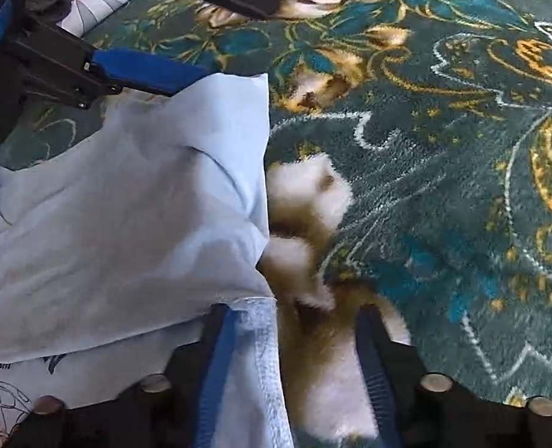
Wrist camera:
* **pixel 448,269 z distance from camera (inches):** 5
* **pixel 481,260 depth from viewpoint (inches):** 5
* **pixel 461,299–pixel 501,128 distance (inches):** 4
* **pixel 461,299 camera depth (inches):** 5
